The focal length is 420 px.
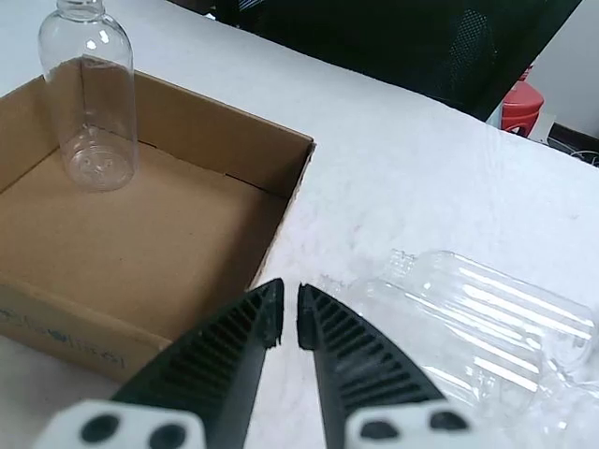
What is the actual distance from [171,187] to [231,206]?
0.043 metres

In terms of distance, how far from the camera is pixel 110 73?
223 mm

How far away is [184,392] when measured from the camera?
3.36 inches

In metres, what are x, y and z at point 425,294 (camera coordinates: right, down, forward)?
(0.078, 0.046, 0.280)

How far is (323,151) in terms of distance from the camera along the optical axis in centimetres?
36.2

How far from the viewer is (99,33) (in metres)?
0.212

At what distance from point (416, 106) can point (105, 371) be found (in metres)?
0.388

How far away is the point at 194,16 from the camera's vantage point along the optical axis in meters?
0.473

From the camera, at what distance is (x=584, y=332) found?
0.956 ft

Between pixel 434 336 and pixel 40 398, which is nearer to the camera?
pixel 40 398

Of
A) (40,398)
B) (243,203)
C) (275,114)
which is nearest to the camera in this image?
(40,398)

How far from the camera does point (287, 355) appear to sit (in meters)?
0.228

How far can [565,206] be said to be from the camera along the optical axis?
0.393m

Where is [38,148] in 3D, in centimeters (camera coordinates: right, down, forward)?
(-17.3, -4.9, 27.1)

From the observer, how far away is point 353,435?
7.4 cm

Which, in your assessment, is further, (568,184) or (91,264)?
(568,184)

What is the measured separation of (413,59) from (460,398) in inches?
20.10

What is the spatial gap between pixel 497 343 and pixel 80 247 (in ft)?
0.847

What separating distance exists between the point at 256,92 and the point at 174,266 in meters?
0.214

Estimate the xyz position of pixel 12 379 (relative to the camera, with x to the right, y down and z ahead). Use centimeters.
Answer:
(-13.4, 7.0, 19.0)

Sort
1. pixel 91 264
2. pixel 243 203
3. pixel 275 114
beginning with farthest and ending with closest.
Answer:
pixel 275 114 > pixel 243 203 > pixel 91 264

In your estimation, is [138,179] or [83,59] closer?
[83,59]

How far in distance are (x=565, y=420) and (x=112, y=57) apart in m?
0.320
